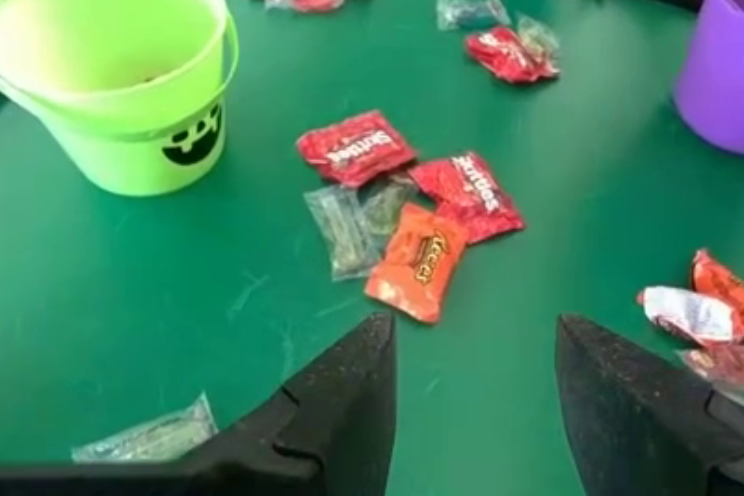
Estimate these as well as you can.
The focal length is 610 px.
Which has the lower depth value, the orange candy at [411, 274] or the pale greenish crinkly-wrapped sweet at [151, 443]? Reply in plain English. Answer: In the depth comparison of the orange candy at [411, 274] and the pale greenish crinkly-wrapped sweet at [151, 443], the closer one is the pale greenish crinkly-wrapped sweet.
Is the width of the red candy packet at [354, 147] above 4 cm? Return a boolean. Answer: true
check: width of the orange candy at [411, 274] < 6.8 cm? Return a boolean. Answer: true
How far does the red candy packet at [354, 147] lie from the point of view of this shot? Reply in plain English. Answer: The picture puts the red candy packet at [354, 147] at a depth of 48.5 cm.
From the orange candy at [411, 274], how far is the pale greenish crinkly-wrapped sweet at [151, 443]? Reply in plain English. Answer: The segment joining the orange candy at [411, 274] and the pale greenish crinkly-wrapped sweet at [151, 443] has a length of 18.9 cm.
